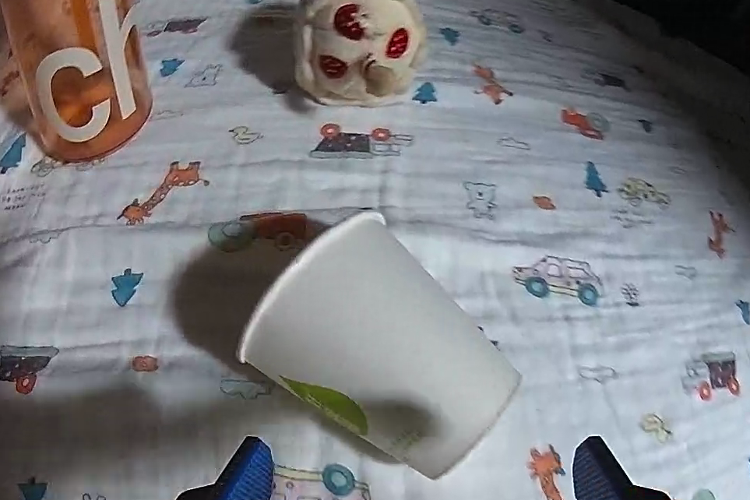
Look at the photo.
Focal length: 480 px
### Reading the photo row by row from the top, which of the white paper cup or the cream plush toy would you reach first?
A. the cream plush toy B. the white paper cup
A. the cream plush toy

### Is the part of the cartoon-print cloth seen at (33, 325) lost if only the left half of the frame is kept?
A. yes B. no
B. no

